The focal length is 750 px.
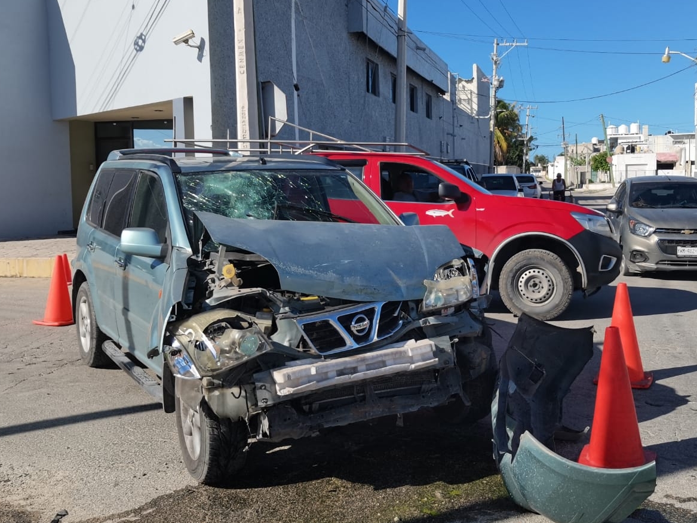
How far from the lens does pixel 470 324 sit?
4286mm

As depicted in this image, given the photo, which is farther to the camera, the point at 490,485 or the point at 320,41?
the point at 320,41

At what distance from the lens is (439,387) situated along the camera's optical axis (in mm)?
4073

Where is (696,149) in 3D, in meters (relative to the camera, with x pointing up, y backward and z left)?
(4.71, -30.82, -14.65)

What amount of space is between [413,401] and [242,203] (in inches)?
82.2

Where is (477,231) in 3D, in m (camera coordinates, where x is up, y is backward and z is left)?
(0.35, -8.67, -1.51)

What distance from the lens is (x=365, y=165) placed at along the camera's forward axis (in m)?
9.33

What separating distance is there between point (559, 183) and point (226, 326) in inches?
1079

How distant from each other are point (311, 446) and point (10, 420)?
237 centimetres

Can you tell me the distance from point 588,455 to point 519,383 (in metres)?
0.52

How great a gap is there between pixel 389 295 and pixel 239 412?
100 centimetres

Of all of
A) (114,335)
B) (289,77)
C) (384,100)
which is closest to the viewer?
(114,335)

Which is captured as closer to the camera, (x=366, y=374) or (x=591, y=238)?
(x=366, y=374)

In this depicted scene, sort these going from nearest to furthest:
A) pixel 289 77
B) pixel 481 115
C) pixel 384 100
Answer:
pixel 289 77
pixel 384 100
pixel 481 115

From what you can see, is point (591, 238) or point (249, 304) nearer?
point (249, 304)

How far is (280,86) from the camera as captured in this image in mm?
18726

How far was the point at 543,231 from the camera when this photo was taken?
8.36 metres

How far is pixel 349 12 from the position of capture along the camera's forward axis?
79.1ft

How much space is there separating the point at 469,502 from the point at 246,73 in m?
9.75

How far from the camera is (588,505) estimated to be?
3361mm

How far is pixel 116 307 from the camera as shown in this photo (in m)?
5.68

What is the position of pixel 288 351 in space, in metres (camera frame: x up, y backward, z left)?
(-0.46, -3.82, 0.30)

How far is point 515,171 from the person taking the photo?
6306 cm
